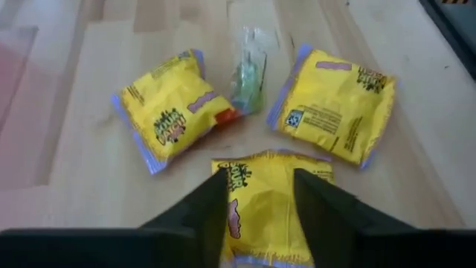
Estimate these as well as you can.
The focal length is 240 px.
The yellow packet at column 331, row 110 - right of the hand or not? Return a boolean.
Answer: True
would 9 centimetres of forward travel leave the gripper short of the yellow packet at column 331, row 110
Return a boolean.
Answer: False
